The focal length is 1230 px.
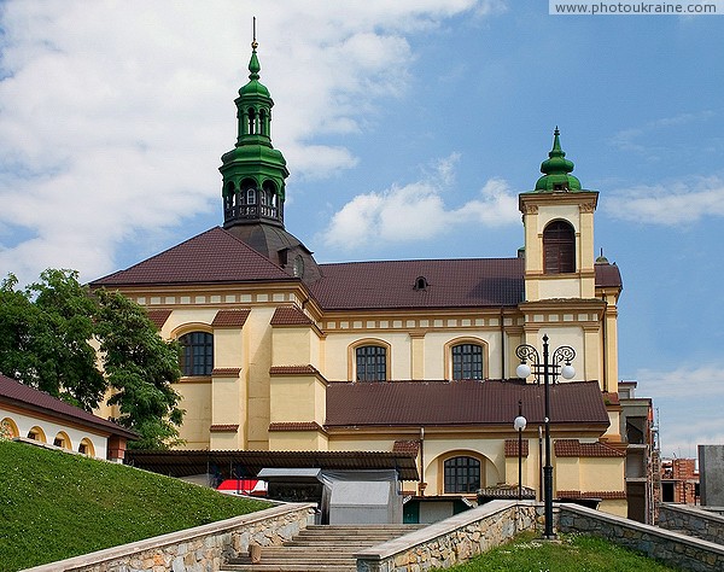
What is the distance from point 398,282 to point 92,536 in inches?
1311

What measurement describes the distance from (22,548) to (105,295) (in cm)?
2331

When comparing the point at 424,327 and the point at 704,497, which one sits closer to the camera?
the point at 704,497

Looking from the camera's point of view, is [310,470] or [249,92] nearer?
[310,470]

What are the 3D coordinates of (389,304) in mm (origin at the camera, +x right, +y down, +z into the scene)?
(1149, 791, 51906)

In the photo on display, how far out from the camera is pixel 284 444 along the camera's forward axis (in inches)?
1766

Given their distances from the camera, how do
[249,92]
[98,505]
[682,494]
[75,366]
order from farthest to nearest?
[682,494] > [249,92] > [75,366] > [98,505]

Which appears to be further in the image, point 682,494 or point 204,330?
point 682,494

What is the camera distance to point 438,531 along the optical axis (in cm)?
2028

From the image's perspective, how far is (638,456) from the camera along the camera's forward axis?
193 feet

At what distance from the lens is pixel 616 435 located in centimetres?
4859

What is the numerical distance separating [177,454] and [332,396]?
1497 centimetres

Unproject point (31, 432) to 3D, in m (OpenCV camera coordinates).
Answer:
(-8.22, 3.65, 30.56)

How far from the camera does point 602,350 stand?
51781mm

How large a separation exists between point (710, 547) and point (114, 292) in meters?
26.3

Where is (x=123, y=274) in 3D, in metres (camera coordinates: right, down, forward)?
(-9.46, -0.46, 48.72)

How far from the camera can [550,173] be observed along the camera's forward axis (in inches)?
2085

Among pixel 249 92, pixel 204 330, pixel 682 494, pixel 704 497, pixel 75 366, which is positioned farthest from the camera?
pixel 682 494

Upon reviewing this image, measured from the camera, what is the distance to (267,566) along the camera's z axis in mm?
22422

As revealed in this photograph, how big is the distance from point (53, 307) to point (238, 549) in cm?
1903

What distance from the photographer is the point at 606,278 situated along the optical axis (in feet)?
178

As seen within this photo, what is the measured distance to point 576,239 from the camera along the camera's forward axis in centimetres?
5103

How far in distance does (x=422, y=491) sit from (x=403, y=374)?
7.95 metres
